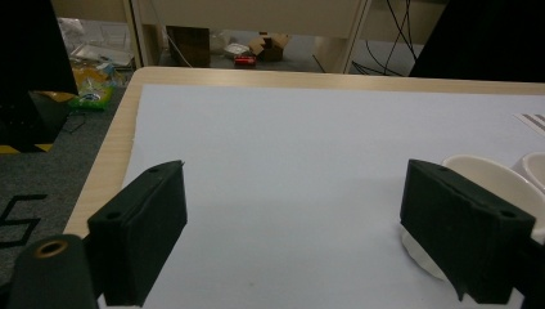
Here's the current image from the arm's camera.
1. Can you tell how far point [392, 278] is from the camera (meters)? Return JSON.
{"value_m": 0.193}
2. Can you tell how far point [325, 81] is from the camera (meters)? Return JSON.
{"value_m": 0.435}
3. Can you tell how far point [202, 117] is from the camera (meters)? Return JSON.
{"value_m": 0.307}
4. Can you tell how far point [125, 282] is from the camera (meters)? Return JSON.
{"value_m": 0.063}
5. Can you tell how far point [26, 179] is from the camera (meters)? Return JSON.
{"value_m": 1.031}
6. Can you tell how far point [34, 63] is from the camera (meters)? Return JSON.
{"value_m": 1.040}
